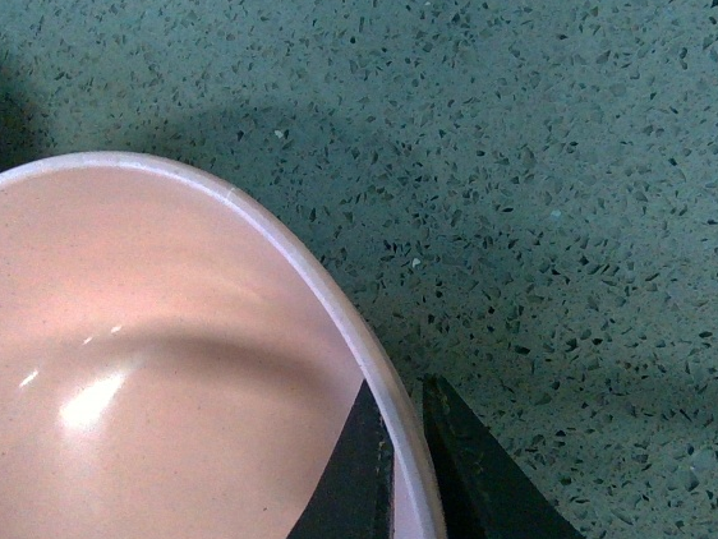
Please tell me the depth of the point at [450, 248] as seen from the camera. [cm] Tell me briefly.
12.2 cm from the camera.
Please report the distance between the lens and the point at [606, 88]. [cm] Tell me briefly.
Around 11.9 cm.
Quick one: depth of the point at [78, 475] (cm)? Answer in a sentence.
The camera is 13.0 cm from the point at [78, 475].
Estimate the extra distance from the camera to the point at [137, 44] compared with the point at [185, 362]. [cm] Tell me briefly.
2.3 cm more distance.
Report the depth value at the point at [565, 133]. [cm] Tell me briefly.
Roughly 12.0 cm.
